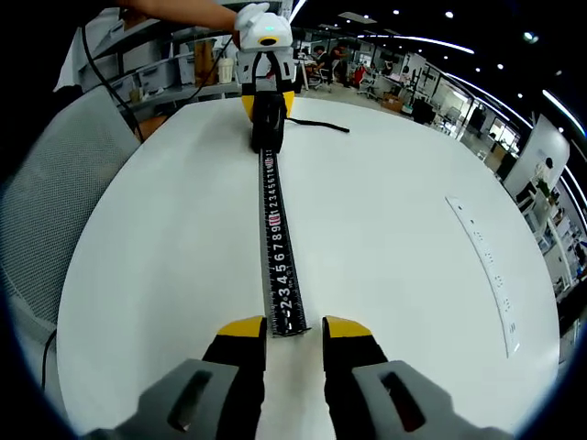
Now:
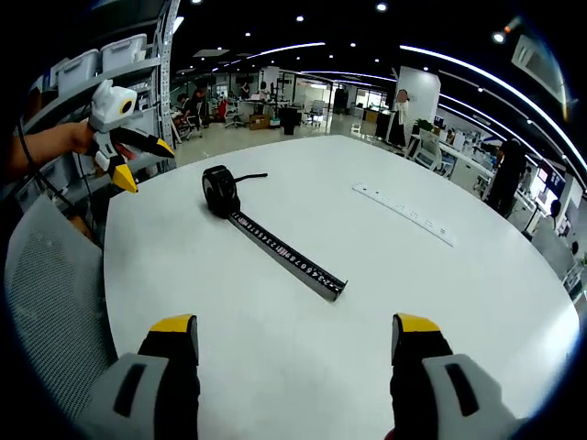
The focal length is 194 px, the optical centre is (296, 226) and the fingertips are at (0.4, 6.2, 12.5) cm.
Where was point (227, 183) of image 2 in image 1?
[268, 108]
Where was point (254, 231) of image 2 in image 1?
[269, 178]
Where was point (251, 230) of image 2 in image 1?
[267, 176]
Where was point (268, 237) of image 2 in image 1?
[275, 193]
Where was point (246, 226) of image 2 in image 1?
[266, 169]
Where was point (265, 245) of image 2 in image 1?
[265, 199]
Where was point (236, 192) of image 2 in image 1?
[281, 126]
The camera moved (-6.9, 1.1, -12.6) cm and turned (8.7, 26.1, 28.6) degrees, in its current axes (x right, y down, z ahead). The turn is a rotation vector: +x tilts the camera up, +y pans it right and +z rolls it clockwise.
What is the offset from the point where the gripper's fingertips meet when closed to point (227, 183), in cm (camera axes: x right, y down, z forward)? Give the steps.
Same point in image 1: (268, 108)
Lens distortion: significant, but it mostly cancels in the depth
Without the rotation = (268, 108) rotated by (-8.7, -26.1, -28.6) degrees = (113, 176)
Disparity in x = 113 - 227 = -114 px
Pixels from centre = 113 - 296 = -183 px
Depth = (focal length · move right - pixels from centre · move ahead) / disparity = (194 · (-6.9) - (-183) · (-12.6)) / (-114) = (-1338.6 - 2305.8) / (-114) = -3644.4 / (-114) = 32.0 cm
Right of the camera ≈ -12.2 cm
Down from the camera ≈ -7.5 cm
From the fingertips = (right, down, depth) - fingertips = (-12.2, -7.5, 32.0) - (0.4, 6.2, 12.5) = (-12.6, -13.7, 19.5) cm
Between the fingers? no
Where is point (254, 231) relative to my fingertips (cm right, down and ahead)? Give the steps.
Same point in image 1: (269, 178)
Lens distortion: small
Without the rotation = (269, 178) rotated by (-8.7, -26.1, -28.6) degrees = (153, 248)
Disparity in x = 153 - 254 = -101 px
Pixels from centre = 153 - 296 = -143 px
Depth = (focal length · move right - pixels from centre · move ahead) / disparity = (194 · (-6.9) - (-143) · (-12.6)) / (-101) = (-1338.6 - 1801.8) / (-101) = -3140.4 / (-101) = 31.1 cm
Right of the camera = (x - centre x) · depth / focal length = (254 - 296) · 31.1 / 194 = -6.7 cm
Down from the camera = (y - centre y) · depth / focal length = (231 - 226) · 31.1 / 194 = 0.8 cm
From the fingertips = (right, down, depth) - fingertips = (-6.7, 0.8, 31.1) - (0.4, 6.2, 12.5) = (-7.1, -5.4, 18.6) cm
Between the fingers? no
